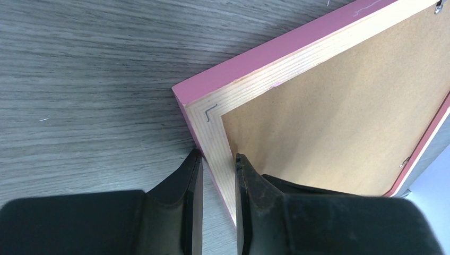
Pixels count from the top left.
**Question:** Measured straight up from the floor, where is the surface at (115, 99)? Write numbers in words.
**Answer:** zero centimetres

